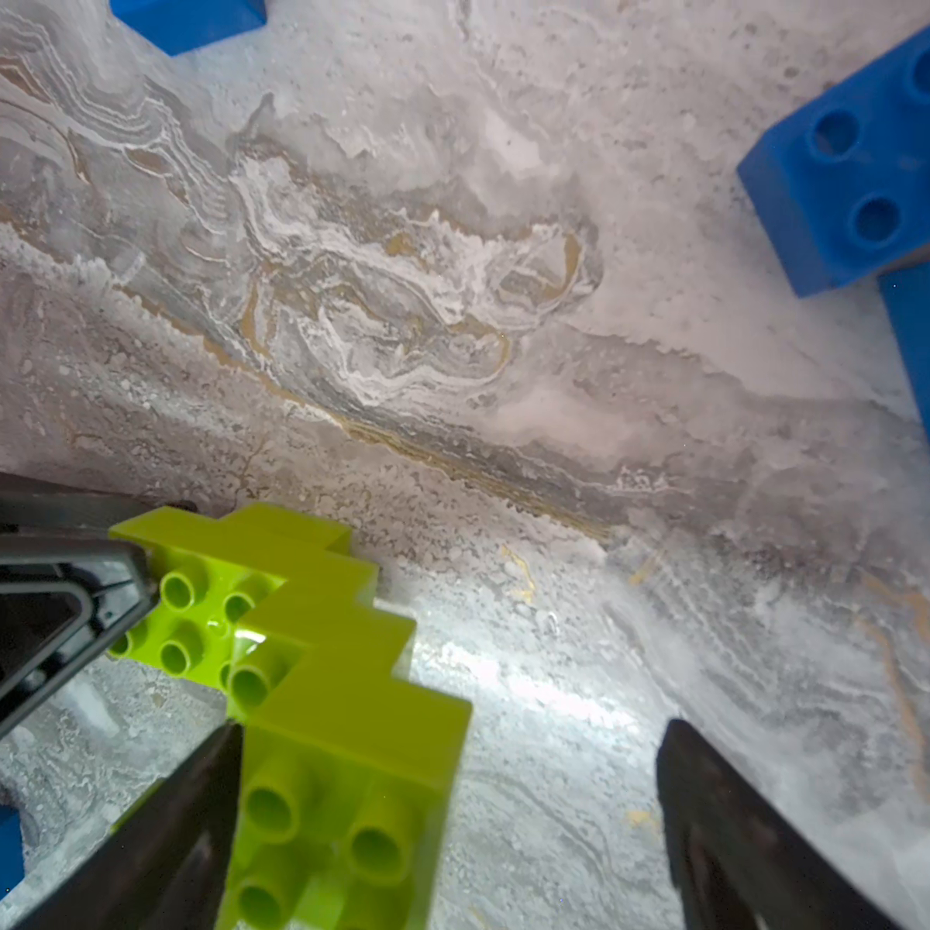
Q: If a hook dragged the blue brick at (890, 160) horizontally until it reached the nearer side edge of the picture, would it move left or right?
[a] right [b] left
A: a
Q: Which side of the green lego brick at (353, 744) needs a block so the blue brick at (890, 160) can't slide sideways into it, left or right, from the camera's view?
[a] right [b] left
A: a
